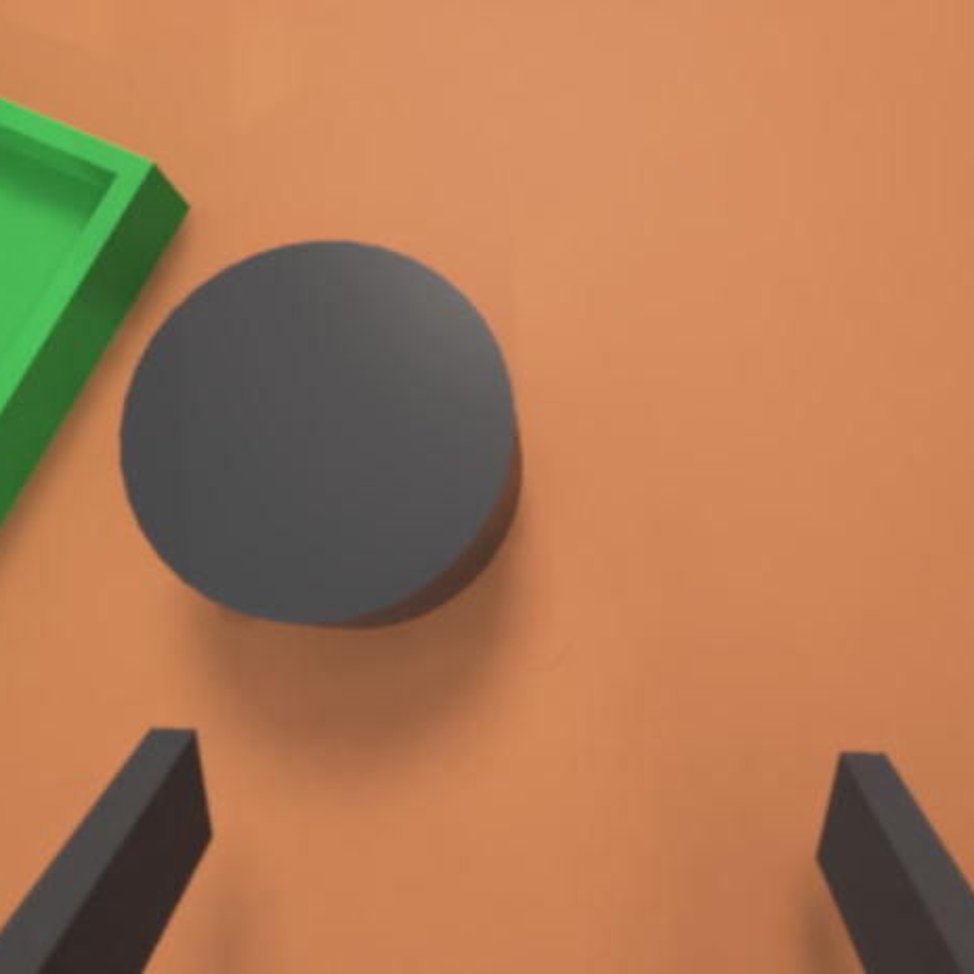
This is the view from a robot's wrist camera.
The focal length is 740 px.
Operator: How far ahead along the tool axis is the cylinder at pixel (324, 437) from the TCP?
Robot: around 2.1 cm
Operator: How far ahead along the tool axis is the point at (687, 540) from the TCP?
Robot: around 3.7 cm
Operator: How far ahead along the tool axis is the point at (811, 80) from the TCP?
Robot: around 8.5 cm
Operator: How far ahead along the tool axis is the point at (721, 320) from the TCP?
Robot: around 5.8 cm
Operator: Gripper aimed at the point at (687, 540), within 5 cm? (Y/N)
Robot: Y
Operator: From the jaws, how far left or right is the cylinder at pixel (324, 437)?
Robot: 2.7 cm to the left
